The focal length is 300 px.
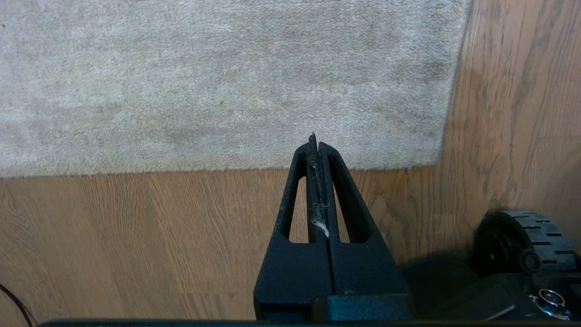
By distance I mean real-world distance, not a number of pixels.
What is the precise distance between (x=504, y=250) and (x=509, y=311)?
16.9 cm

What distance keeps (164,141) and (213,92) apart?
0.117 meters

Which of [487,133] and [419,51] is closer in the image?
[419,51]

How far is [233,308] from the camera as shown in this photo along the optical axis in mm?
633

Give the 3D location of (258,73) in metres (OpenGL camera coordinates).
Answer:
(-0.047, 0.137, -0.426)

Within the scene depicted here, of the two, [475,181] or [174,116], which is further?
[475,181]

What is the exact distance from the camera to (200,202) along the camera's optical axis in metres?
0.528

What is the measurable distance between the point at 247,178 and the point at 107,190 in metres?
0.262

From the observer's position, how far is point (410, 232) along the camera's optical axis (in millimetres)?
541

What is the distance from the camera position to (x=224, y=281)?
60.3cm

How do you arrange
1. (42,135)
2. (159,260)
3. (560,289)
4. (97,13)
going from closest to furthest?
(560,289) → (97,13) → (42,135) → (159,260)

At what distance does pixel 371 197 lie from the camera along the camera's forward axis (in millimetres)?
514

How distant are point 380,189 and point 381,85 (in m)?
0.180

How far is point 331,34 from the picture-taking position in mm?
402

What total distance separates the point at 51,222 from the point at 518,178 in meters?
0.867

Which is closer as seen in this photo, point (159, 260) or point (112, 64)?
point (112, 64)

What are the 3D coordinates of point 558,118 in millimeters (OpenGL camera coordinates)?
(410, 76, -445)

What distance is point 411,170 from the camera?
0.492 metres

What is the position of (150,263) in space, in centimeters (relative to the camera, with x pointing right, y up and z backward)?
(-28.6, -19.5, -59.6)

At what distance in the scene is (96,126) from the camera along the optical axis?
472 millimetres

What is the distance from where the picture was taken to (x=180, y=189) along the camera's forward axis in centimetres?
51.9

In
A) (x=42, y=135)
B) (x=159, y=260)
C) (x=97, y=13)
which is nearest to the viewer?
(x=97, y=13)

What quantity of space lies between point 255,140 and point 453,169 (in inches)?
13.07
